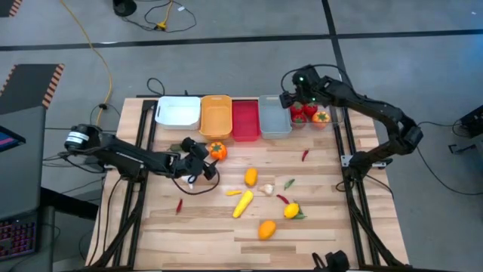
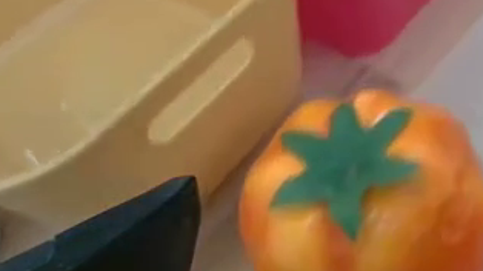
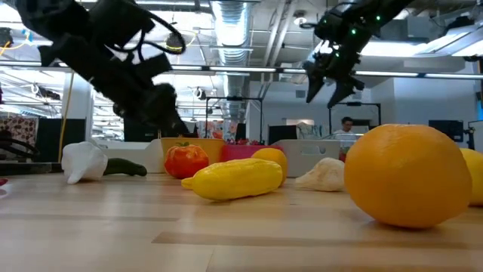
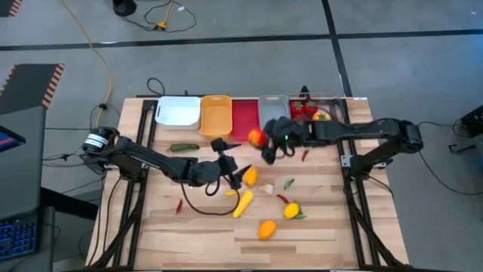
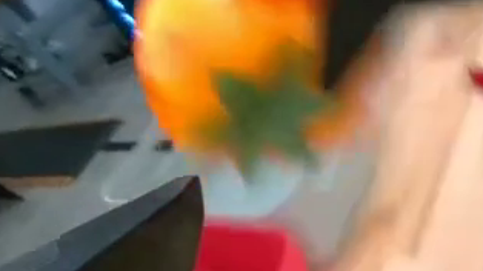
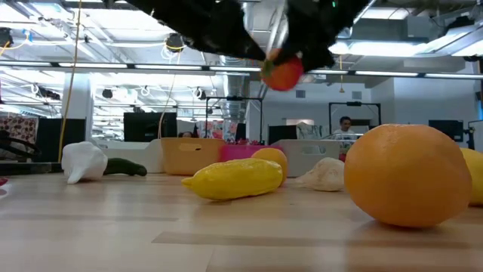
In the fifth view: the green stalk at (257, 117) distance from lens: 14.3 centimeters
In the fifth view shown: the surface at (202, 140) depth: 14.9 centimeters
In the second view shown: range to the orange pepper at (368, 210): 12.8 centimeters
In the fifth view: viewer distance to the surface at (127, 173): 45.1 centimeters
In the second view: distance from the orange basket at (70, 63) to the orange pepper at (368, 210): 21.9 centimeters
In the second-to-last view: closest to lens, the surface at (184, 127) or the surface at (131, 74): the surface at (184, 127)
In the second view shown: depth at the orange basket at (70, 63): 29.7 centimeters
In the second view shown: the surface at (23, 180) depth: 14.5 centimeters
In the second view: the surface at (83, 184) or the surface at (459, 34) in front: the surface at (83, 184)
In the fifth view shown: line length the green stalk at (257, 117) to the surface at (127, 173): 32.5 centimeters
